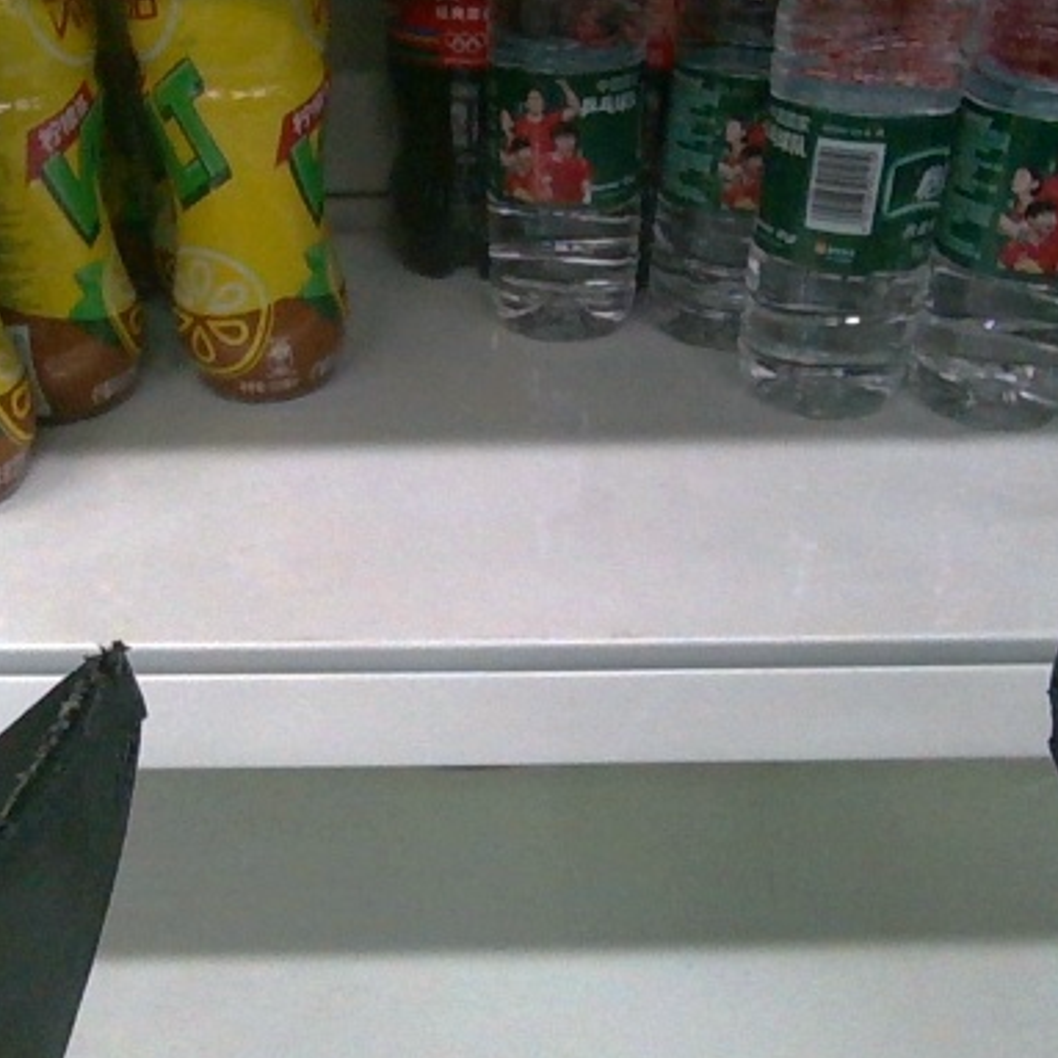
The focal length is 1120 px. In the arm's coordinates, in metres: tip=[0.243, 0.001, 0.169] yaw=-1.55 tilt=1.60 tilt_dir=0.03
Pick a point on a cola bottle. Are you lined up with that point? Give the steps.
Cola bottle: pixel (443, 37)
Going straight down, the gripper lands: below the image
Offset right in the image ≈ -0.027 m
Offset up in the image ≈ 0.424 m
Image right, in the arm's axes = (cos(yaw), sin(yaw)) = (cos(-1.55), sin(-1.55)) = (0.021, -1.000)
Image up, in the arm's axes = (-sin(yaw), cos(yaw)) = (1.000, 0.021)
Move = offset right × image right + offset up × image up = -0.027 × (0.021, -1.000) + 0.424 × (1.000, 0.021) = (0.423, 0.036) m
Goal = tip + move = (0.243, 0.001) + (0.423, 0.036) = (0.666, 0.037) m
Length of the move = √(0.423² + 0.036²) = 0.425 m
Lined up (within 0.02 m)? 0.425 ≥ 0.02, so no
